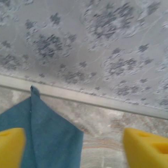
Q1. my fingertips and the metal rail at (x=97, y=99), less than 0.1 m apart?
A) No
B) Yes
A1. A) No

